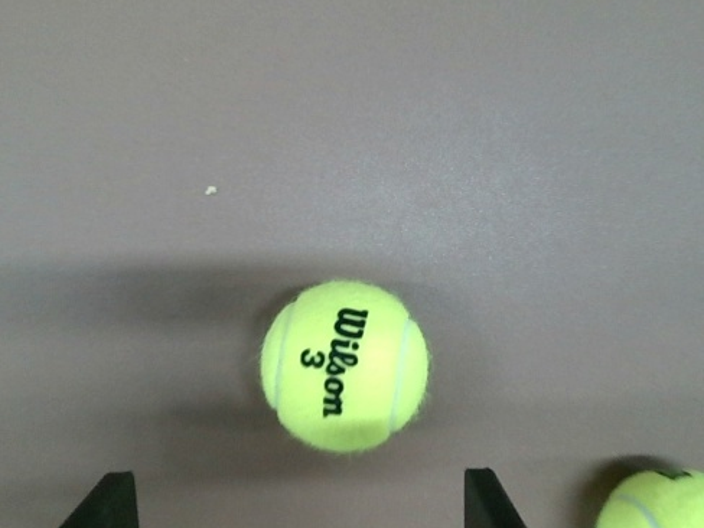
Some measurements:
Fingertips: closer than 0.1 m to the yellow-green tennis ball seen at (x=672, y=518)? No.
